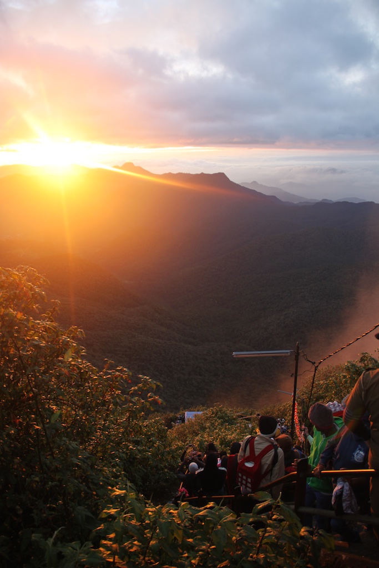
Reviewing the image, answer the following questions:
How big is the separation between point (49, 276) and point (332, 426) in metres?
44.6

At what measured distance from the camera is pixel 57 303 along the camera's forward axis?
15.8 ft

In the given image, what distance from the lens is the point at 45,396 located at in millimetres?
3854

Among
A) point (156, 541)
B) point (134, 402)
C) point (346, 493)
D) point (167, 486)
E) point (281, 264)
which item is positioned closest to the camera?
point (156, 541)

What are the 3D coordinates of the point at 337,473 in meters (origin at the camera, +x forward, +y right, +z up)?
(3.09, 1.09, -1.39)

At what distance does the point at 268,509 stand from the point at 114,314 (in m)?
36.4

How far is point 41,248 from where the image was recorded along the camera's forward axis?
2562 inches

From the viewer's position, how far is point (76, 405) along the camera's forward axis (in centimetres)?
431

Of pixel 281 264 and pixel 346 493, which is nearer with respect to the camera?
pixel 346 493

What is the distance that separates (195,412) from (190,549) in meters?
19.8

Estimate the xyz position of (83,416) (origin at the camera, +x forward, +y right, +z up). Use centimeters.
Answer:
(453, -114, -143)

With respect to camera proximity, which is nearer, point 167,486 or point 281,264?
point 167,486

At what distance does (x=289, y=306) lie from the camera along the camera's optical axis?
168ft

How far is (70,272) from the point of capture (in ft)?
160

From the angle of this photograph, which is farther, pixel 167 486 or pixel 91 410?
pixel 167 486

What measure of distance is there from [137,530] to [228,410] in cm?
1866

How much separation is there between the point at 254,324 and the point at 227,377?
48.9 feet

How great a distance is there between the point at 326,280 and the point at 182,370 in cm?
3465

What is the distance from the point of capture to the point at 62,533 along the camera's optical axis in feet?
11.3

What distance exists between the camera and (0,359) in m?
3.59

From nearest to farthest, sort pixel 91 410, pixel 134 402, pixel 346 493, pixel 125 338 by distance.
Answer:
pixel 346 493
pixel 91 410
pixel 134 402
pixel 125 338

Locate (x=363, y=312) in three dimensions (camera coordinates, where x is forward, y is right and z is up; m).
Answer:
(48.28, 20.03, -3.28)

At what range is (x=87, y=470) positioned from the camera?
3.92 meters
